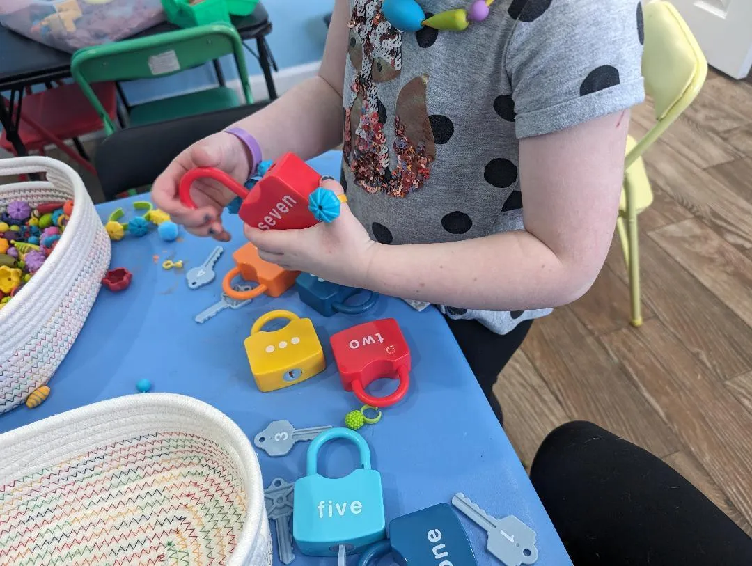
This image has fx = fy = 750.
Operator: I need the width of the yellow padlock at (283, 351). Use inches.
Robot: ~2.5 inches
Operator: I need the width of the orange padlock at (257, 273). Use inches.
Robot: ~2.4 inches
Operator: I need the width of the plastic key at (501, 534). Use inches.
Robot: ~1.2 inches
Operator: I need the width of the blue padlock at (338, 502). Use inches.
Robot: ~2.4 inches
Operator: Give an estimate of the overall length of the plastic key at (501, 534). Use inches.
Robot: ~2.8 inches
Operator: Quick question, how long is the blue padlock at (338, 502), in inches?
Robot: ~3.5 inches
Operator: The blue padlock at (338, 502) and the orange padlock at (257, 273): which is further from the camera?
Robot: the orange padlock
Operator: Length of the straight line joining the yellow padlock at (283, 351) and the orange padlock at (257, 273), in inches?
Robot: ~4.2 inches
